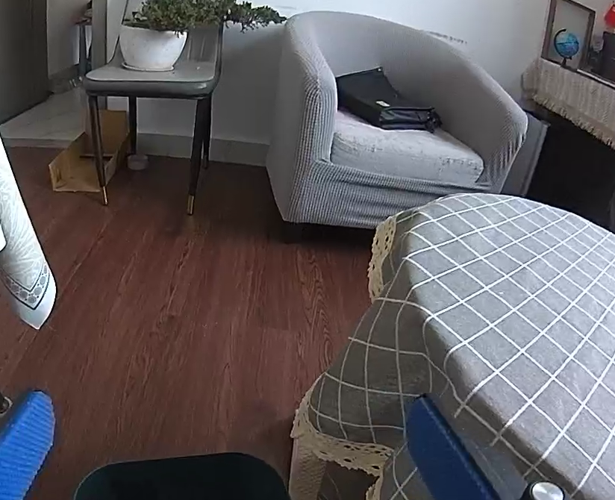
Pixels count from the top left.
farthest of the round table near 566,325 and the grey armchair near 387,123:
the grey armchair
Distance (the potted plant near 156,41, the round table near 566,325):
1.33m
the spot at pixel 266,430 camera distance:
0.81m
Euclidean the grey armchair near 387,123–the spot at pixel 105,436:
1.11m
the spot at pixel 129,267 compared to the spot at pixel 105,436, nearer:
the spot at pixel 105,436
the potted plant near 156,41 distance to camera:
1.25m
